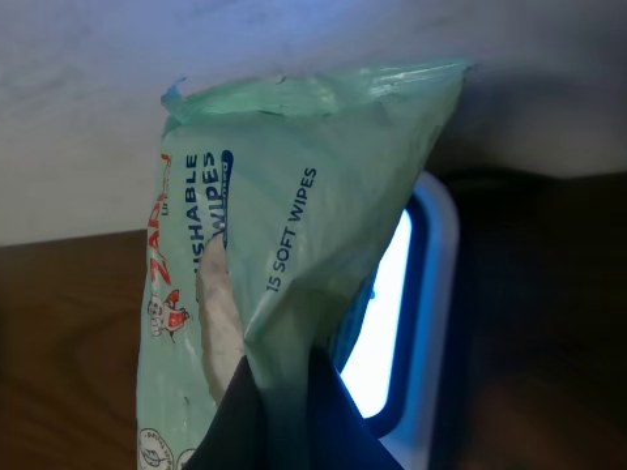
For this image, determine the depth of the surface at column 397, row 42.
Around 144 mm.

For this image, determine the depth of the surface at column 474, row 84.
Around 159 mm.

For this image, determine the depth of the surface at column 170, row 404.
Around 106 mm.

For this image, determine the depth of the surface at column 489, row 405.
Around 186 mm.

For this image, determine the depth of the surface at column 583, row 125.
Around 172 mm.

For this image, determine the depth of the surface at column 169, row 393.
Around 106 mm.

